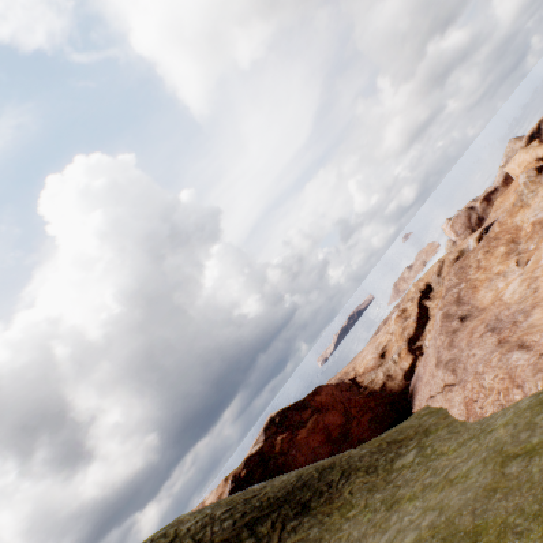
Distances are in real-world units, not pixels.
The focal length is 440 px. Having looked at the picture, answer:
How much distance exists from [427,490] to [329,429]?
2437 centimetres

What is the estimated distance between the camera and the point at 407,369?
45.2 metres

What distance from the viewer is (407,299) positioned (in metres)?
64.1

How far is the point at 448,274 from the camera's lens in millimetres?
47565

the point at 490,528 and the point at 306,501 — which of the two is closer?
the point at 490,528

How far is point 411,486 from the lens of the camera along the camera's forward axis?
16.3 m

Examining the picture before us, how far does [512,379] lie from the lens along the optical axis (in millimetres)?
16605

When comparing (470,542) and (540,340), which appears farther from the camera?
(540,340)

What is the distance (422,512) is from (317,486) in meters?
9.97

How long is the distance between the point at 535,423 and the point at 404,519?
5.29 metres

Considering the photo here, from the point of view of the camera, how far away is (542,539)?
23.8 feet

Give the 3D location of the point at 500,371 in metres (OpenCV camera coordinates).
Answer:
(10.04, 4.41, 17.75)

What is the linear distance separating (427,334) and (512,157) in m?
46.9

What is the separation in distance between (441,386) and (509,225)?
75.5 feet

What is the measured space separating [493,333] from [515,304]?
91.4 inches

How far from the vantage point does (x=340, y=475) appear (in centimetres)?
2191

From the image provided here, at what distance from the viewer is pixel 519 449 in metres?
11.3

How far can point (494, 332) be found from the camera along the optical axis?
22420 mm

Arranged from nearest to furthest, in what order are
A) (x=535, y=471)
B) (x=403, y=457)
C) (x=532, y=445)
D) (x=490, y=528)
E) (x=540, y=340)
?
(x=490, y=528), (x=535, y=471), (x=532, y=445), (x=540, y=340), (x=403, y=457)

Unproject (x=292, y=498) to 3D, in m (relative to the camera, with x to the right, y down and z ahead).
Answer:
(1.16, 11.52, 21.53)

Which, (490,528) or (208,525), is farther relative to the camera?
(208,525)

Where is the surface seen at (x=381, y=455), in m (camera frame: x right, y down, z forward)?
(5.87, 9.75, 22.04)

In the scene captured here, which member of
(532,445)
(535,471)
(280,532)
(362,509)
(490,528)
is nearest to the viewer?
(490,528)
